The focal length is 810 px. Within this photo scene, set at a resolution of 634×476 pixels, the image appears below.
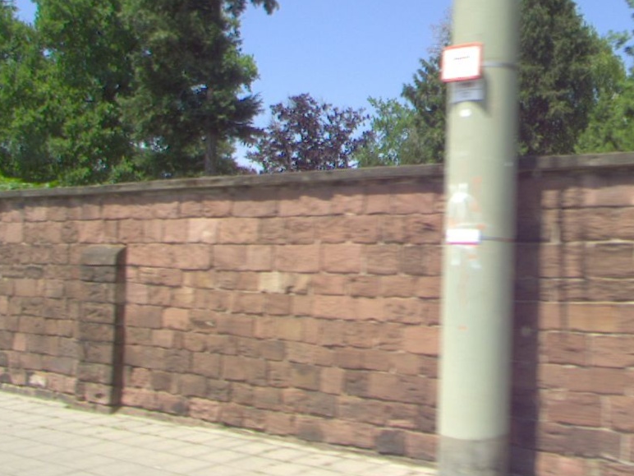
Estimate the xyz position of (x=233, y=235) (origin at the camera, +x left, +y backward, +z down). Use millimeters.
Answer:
(633, -6672, -20)

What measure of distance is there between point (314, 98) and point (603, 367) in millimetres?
58083

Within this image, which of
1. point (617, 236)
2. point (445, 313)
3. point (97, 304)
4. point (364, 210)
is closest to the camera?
point (617, 236)

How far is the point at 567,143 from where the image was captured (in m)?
28.0

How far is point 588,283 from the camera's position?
4.57 metres

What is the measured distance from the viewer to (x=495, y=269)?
176 inches

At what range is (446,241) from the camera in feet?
17.3

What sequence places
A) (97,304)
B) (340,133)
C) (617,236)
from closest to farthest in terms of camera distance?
(617,236) → (97,304) → (340,133)

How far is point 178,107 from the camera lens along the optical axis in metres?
16.2

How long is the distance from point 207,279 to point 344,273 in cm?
147

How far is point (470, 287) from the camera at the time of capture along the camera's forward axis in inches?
177

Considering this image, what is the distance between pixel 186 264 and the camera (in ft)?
23.3

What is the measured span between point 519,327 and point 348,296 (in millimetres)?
1420

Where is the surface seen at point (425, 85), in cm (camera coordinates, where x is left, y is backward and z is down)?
(-341, -2486, -455)

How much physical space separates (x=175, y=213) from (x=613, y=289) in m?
4.00

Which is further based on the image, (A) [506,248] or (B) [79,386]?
(B) [79,386]

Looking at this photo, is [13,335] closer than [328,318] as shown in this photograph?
No

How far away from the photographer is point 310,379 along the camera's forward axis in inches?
237

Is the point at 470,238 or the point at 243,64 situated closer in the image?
the point at 470,238

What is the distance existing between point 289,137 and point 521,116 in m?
59.8

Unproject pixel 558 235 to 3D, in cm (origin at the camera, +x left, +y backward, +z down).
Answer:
(-145, -469, -2)

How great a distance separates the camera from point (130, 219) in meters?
7.64

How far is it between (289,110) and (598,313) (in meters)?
57.7
